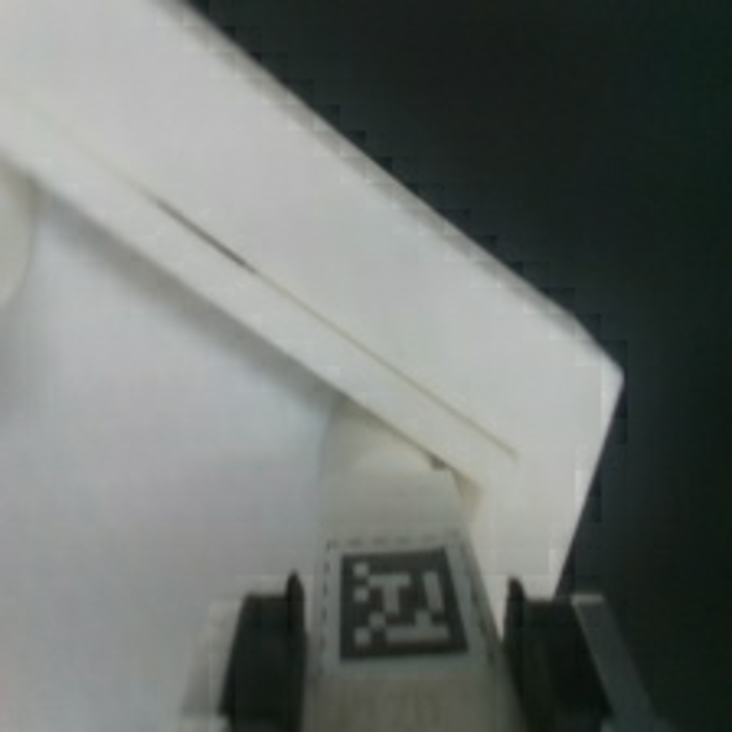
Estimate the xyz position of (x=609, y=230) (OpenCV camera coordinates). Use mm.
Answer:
(69, -21, 149)

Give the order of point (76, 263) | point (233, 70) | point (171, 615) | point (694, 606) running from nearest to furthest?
point (233, 70)
point (76, 263)
point (171, 615)
point (694, 606)

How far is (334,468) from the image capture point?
12.8cm

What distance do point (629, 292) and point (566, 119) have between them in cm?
3.6

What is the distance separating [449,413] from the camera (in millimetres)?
123

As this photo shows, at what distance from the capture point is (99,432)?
143 mm

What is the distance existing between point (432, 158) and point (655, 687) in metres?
0.132

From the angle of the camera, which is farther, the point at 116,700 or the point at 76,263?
the point at 116,700

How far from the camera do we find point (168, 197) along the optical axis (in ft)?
0.359

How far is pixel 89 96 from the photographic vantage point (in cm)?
10.7

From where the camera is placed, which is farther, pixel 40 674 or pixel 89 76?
pixel 40 674

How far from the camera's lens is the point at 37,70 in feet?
0.352

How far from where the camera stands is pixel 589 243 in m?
0.150

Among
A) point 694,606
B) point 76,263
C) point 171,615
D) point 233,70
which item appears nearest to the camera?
point 233,70

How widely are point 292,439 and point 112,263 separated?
54mm

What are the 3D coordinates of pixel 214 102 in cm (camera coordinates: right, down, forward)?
(-3.2, -3.0, 10.7)

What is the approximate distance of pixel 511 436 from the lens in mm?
126

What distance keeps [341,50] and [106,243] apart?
6.7 centimetres

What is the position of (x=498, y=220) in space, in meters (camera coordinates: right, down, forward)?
(0.036, -0.022, 0.146)

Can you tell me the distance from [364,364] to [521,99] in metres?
0.062

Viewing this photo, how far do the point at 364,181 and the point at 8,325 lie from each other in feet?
0.324

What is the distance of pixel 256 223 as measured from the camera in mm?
111

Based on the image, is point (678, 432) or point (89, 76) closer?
point (89, 76)
